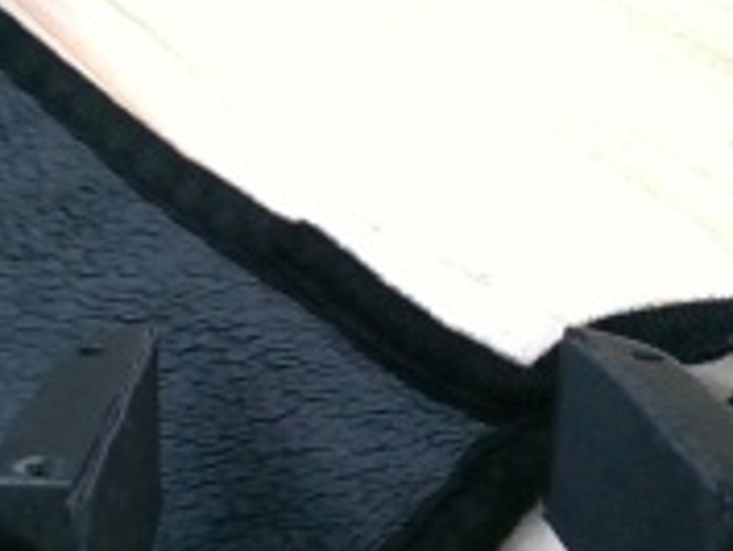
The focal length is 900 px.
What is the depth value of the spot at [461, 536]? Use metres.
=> 0.110 metres
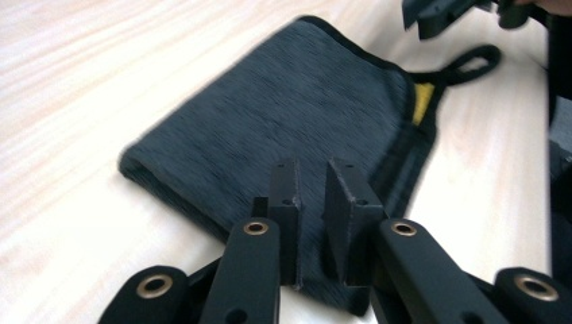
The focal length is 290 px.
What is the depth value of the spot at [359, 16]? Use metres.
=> 0.324 metres
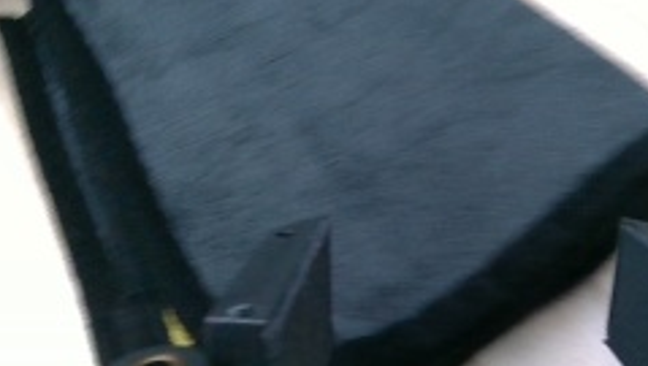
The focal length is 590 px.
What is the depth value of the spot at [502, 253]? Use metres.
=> 0.129 metres
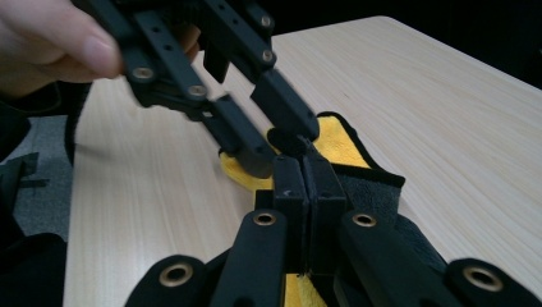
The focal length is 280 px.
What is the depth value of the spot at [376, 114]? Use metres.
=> 0.354 metres
